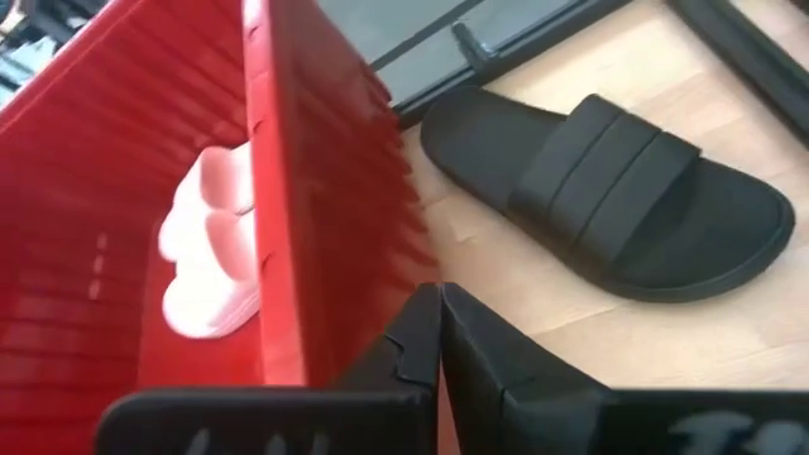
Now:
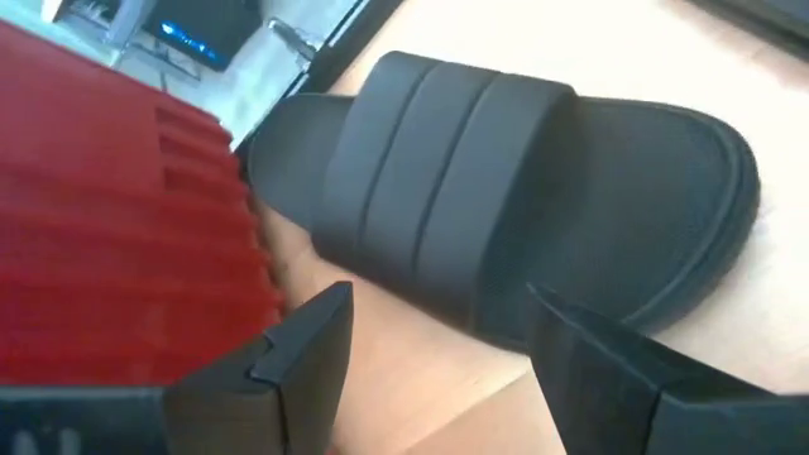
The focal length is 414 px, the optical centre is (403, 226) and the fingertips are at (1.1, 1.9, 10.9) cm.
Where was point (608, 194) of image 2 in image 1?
[704, 217]
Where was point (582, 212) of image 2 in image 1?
[685, 224]
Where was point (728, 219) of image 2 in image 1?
[773, 245]
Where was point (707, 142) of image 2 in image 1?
[769, 201]
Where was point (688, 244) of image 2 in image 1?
[745, 253]
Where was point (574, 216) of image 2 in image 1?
[680, 225]
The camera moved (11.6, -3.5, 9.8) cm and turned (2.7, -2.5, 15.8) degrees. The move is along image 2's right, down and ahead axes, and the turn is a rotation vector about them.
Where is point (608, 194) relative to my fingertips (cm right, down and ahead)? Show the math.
In image 1: (704, 217)
Lens distortion: small
Corrected for the turn = (704, 217) rotated by (-2.7, 2.5, -15.8) degrees = (719, 150)
Disparity in x = 719 - 608 = 111 px
Pixels from centre = 719 - 403 = 316 px
Depth = (focal length * move right - pixels from centre * move ahead) / disparity = (414 * 11.6 - 316 * 9.8) / 111 = (4802.4 - 3096.8) / 111 = 1705.6 / 111 = 15.4 cm
Right of the camera = (x - centre x) * depth / focal length = (608 - 403) * 15.4 / 414 = 7.6 cm
Down from the camera = (y - centre y) * depth / focal length = (194 - 226) * 15.4 / 414 = -1.2 cm
From the fingertips = (right, down, depth) - fingertips = (7.6, -1.2, 15.4) - (1.1, 1.9, 10.9) = (6.5, -3.1, 4.5) cm
Would closing now pinch that exact spot? no
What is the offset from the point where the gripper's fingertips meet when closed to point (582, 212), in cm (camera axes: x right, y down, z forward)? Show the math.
In image 1: (685, 224)
Lens distortion: small
Corrected for the turn = (685, 224) rotated by (-2.7, 2.5, -15.8) degrees = (702, 162)
Disparity in x = 702 - 582 = 120 px
Pixels from centre = 702 - 403 = 299 px
Depth = (focal length * move right - pixels from centre * move ahead) / disparity = (414 * 11.6 - 299 * 9.8) / 120 = (4802.4 - 2930.2) / 120 = 1872.2 / 120 = 15.6 cm
Right of the camera = (x - centre x) * depth / focal length = (582 - 403) * 15.6 / 414 = 6.7 cm
Down from the camera = (y - centre y) * depth / focal length = (212 - 226) * 15.6 / 414 = -0.5 cm
From the fingertips = (right, down, depth) - fingertips = (6.7, -0.5, 15.6) - (1.1, 1.9, 10.9) = (5.6, -2.4, 4.7) cm
Would closing now pinch that exact spot? no
